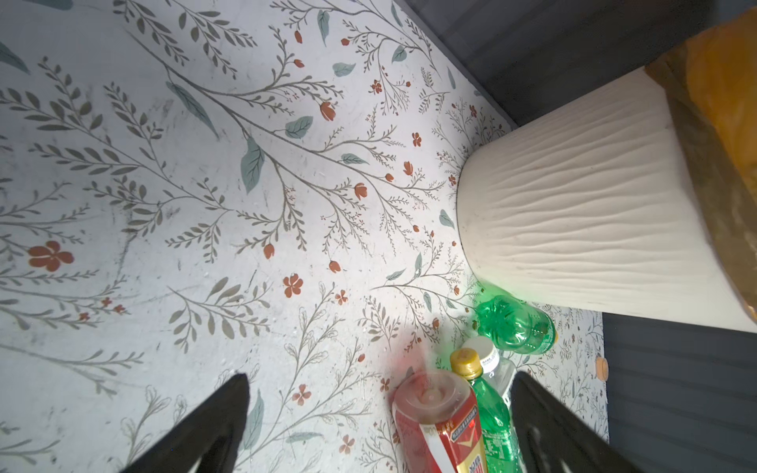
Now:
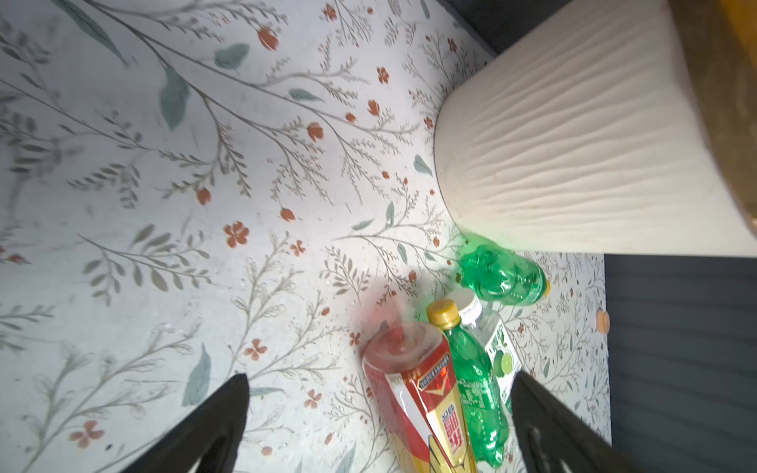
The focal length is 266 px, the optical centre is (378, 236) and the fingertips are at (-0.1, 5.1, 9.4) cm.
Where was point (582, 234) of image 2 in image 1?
[596, 297]
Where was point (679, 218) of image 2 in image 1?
[685, 296]
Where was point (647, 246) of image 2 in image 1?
[654, 314]
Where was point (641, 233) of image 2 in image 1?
[649, 303]
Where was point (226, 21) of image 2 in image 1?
[296, 97]
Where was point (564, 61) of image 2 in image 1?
[582, 151]
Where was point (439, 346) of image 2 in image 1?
[468, 398]
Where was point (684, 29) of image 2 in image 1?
[687, 147]
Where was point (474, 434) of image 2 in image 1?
out of view
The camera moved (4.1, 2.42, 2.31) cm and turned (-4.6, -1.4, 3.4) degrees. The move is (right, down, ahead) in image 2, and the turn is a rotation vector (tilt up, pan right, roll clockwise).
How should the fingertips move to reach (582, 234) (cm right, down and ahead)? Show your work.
In image 1: (596, 297)
Lens distortion: small, but non-square pixels can throw off triangulation
Estimated depth ≈ 23.9 cm
Right of the camera = (x - centre x) * depth / focal length = (582 - 378) * 23.9 / 266 = 18.3 cm
Down from the camera = (y - centre y) * depth / focal length = (234 - 236) * 23.9 / 266 = -0.2 cm
From the fingertips = (right, down, depth) - fingertips = (18.3, -0.2, 23.9) - (-0.1, 5.1, 9.4) = (18.4, -5.3, 14.5) cm
Between the fingers? no
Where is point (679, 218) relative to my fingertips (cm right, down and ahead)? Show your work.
In image 1: (685, 296)
Lens distortion: small, but non-square pixels can throw off triangulation
Estimated depth ≈ 18.2 cm
Right of the camera = (x - centre x) * depth / focal length = (679 - 378) * 18.2 / 266 = 20.6 cm
Down from the camera = (y - centre y) * depth / focal length = (218 - 236) * 18.2 / 266 = -1.2 cm
From the fingertips = (right, down, depth) - fingertips = (20.6, -1.2, 18.2) - (-0.1, 5.1, 9.4) = (20.7, -6.3, 8.8) cm
Between the fingers? no
